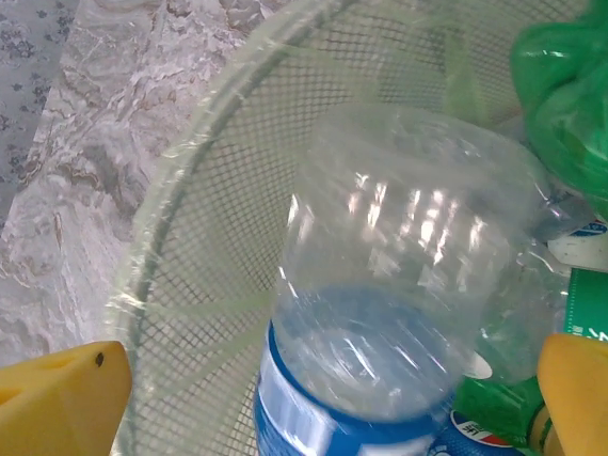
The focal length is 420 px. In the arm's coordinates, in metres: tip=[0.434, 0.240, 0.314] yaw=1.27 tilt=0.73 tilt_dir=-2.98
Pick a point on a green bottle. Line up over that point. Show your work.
Green bottle: at (590, 74)
Spot straight below the gripper: (370, 341)
Gap right in the picture ~ 0.061 m
Gap up in the picture ~ 0.064 m
Picture right, in the arm's axes = (cos(yaw), sin(yaw)) = (cos(1.27), sin(1.27)) = (0.296, 0.955)
Picture up, in the arm's axes = (-sin(yaw), cos(yaw)) = (-0.955, 0.296)
Move = gap right * picture right + gap up * picture up = 0.061 * (0.296, 0.955) + 0.064 * (-0.955, 0.296) = (-0.043, 0.077) m
Goal = tip + move = (0.434, 0.240) + (-0.043, 0.077) = (0.391, 0.317) m
Length of the move = sqrt((-0.043)**2 + 0.077**2) = 0.088 m
Lined up before moving (within 0.02 m)? 0.088 >= 0.02, so no
